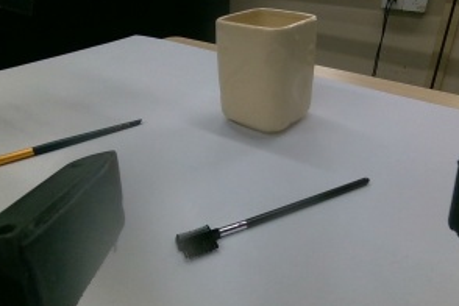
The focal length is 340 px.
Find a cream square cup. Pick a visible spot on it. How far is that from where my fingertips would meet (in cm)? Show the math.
Where the fingertips would meet: pixel (281, 165), depth ≈ 11.2 cm
Cream square cup: pixel (266, 36), depth ≈ 29.7 cm
Forward = object depth - fingertip depth = 29.7 - 11.2 = 18.5 cm
Right of the fingertips ≈ 0.1 cm
Down from the fingertips ≈ -9.9 cm
Total distance = √(forward² + right² + down²) = √(18.5² + 0.1² + (-9.9)²) = 21.0 cm
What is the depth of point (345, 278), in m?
0.205
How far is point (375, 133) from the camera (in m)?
0.354
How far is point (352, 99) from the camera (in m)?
0.429
